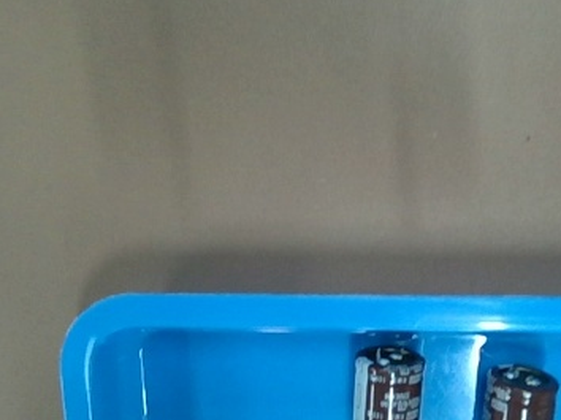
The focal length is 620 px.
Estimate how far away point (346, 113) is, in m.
0.265
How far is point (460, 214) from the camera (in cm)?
26.8
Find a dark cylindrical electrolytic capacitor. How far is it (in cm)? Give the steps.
Location: (390, 371)
Edges: (353, 406), (419, 410)
Apparent size = sqrt((419 - 353)^2 + (410 - 406)^2) = 66 px
True size: about 2.8 cm
Distance = focal length * true size / apparent size = 620 * 2.8 / 66 = 26.3 cm
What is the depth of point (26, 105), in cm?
27.8
